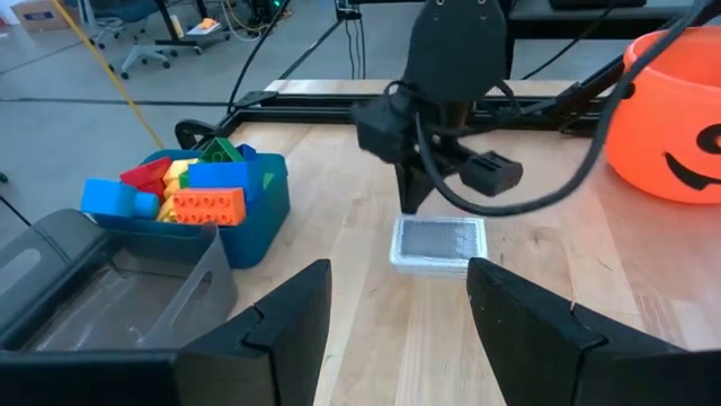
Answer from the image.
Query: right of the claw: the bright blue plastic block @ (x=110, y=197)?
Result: no
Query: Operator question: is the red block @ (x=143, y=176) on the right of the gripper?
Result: no
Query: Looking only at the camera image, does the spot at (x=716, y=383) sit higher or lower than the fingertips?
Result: In the camera image, the spot at (x=716, y=383) appears lower than the fingertips.
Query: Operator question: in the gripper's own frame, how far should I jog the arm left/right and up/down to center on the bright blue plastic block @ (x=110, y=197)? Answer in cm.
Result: It's 24.6 centimetres left and 5.2 centimetres down.
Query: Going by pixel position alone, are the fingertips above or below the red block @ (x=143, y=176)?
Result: In the frame, the fingertips are below the red block @ (x=143, y=176).
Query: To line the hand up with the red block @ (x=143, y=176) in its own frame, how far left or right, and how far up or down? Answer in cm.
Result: It's 25.1 centimetres left and 4.9 centimetres down.
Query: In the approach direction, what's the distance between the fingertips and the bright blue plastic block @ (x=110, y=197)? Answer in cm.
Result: Around 22.2 centimetres to go.
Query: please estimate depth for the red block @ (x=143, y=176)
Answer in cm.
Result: Its depth is about 39.5 centimetres.
